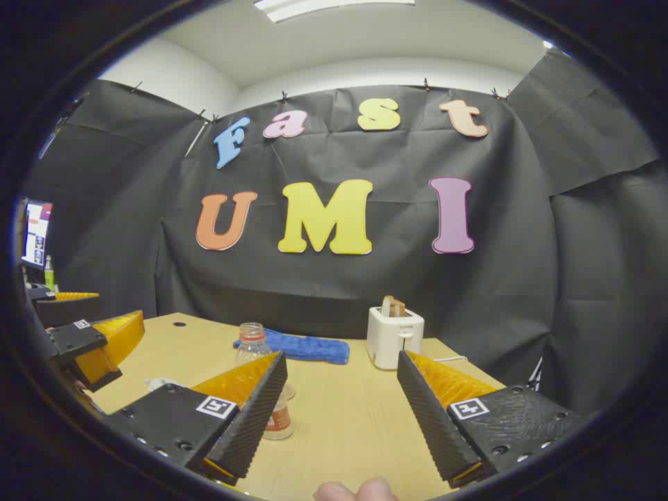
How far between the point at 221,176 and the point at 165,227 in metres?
0.53

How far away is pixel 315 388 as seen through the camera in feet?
1.42

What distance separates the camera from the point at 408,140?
825 mm

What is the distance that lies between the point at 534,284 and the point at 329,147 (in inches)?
42.38

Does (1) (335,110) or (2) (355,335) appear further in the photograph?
(1) (335,110)

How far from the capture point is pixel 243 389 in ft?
0.28

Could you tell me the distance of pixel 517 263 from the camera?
60.6 centimetres

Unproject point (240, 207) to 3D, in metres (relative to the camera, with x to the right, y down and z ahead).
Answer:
(-0.444, -0.230, 0.975)

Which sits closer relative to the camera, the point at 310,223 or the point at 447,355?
the point at 447,355

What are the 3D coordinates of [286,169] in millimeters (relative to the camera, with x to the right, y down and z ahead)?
(-223, -424, 955)

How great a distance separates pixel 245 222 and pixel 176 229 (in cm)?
54.6

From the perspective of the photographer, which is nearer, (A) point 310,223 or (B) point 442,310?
(B) point 442,310

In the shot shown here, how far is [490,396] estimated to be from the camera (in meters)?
0.06

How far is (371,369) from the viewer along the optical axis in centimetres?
54.0

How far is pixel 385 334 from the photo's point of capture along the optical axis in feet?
1.73

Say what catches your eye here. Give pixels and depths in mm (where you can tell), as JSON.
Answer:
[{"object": "bottle", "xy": [254, 344], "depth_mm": 239}, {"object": "teapot", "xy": [159, 383]}]

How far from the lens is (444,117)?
0.79 m

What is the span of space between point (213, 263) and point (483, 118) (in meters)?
1.54
